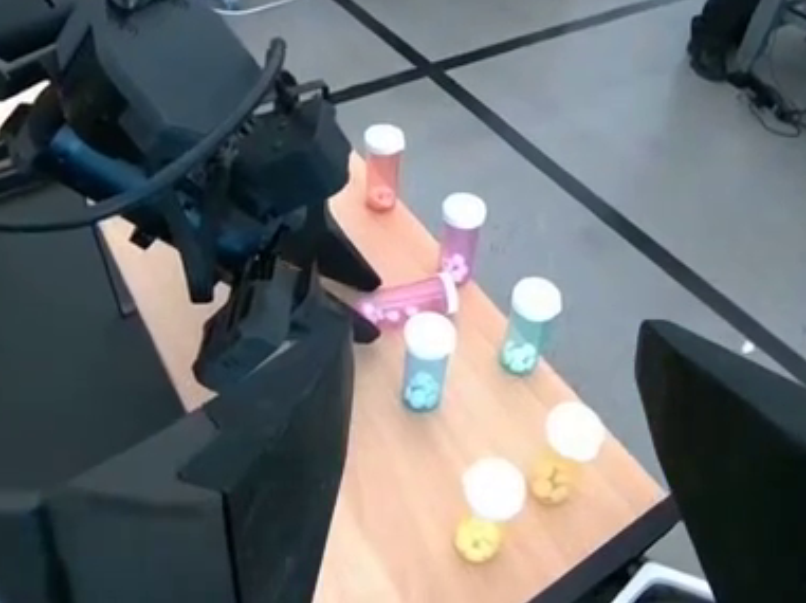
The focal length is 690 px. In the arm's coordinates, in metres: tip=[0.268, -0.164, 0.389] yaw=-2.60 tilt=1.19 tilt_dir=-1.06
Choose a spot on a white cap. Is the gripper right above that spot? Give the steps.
White cap: pixel (493, 479)
Where the gripper would land: below the picture
Offset right in the picture ≈ 0.033 m
Offset up in the picture ≈ 0.080 m
Picture right, in the arm's axes = (cos(yaw), sin(yaw)) = (cos(-2.60), sin(-2.60)) = (-0.857, -0.516)
Picture up, in the arm's axes = (-sin(yaw), cos(yaw)) = (0.516, -0.857)
Move = offset right · picture right + offset up · picture up = 0.033 · (-0.857, -0.516) + 0.080 · (0.516, -0.857) = (0.013, -0.086) m
Goal = tip + move = (0.268, -0.164) + (0.013, -0.086) = (0.281, -0.250) m
Distance to move = √(0.013² + (-0.086)²) = 0.087 m
Lined up (within 0.02 m)? 0.087 ≥ 0.02, so no
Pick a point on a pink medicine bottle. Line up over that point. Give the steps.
Pink medicine bottle: pixel (386, 140)
Where the gripper would land: below the picture
Offset right in the picture ≈ -0.026 m
Offset up in the picture ≈ 0.319 m
Picture right, in the arm's axes = (cos(yaw), sin(yaw)) = (cos(-2.60), sin(-2.60)) = (-0.857, -0.516)
Picture up, in the arm's axes = (-sin(yaw), cos(yaw)) = (0.516, -0.857)
Move = offset right · picture right + offset up · picture up = -0.026 · (-0.857, -0.516) + 0.319 · (0.516, -0.857) = (0.187, -0.260) m
Goal = tip + move = (0.268, -0.164) + (0.187, -0.260) = (0.455, -0.424) m
Distance to move = √(0.187² + (-0.260)²) = 0.320 m
Lined up before moving (within 0.02 m)? 0.320 ≥ 0.02, so no
